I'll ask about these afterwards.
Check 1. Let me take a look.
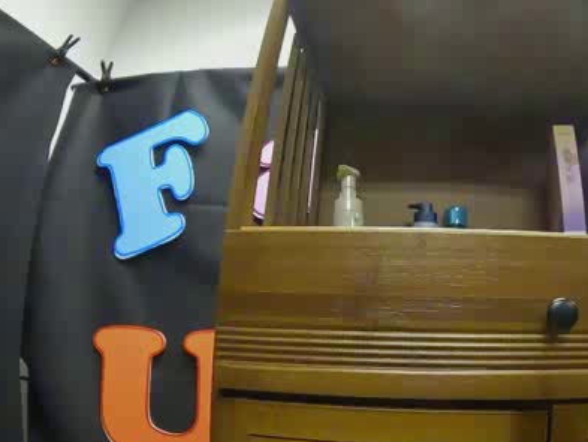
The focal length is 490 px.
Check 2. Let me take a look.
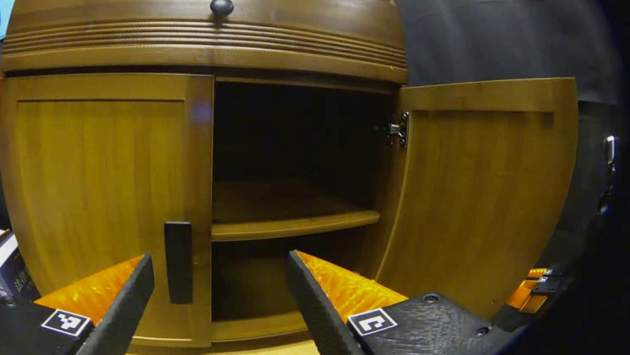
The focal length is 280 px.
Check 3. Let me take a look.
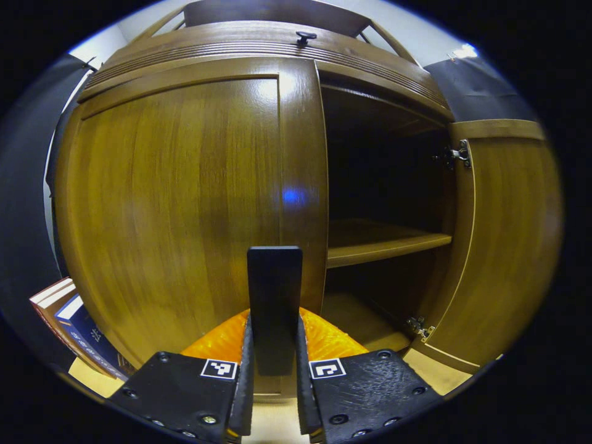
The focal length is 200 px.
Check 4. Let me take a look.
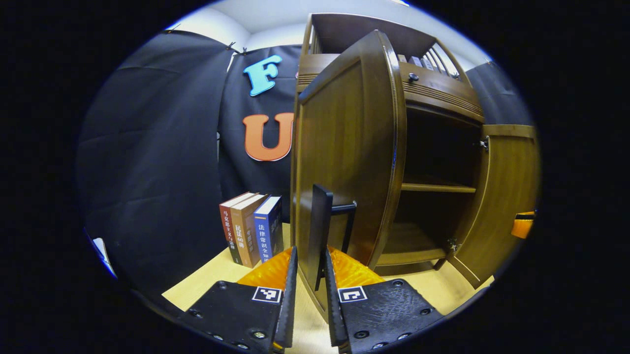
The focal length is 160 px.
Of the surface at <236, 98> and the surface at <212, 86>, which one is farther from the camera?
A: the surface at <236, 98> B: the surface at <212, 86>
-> A
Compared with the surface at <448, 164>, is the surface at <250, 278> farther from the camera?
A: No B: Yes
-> A
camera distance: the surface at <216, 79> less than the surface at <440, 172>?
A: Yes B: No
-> B
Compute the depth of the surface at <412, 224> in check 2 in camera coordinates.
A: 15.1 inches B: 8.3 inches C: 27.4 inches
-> A
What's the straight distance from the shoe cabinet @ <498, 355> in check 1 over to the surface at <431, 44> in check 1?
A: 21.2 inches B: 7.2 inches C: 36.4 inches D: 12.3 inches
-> A
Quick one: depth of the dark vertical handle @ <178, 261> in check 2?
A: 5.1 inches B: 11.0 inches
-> B
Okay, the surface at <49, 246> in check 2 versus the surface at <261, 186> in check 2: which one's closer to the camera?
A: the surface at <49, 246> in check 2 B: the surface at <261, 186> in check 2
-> A
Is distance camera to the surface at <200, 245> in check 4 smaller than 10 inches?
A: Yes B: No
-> B
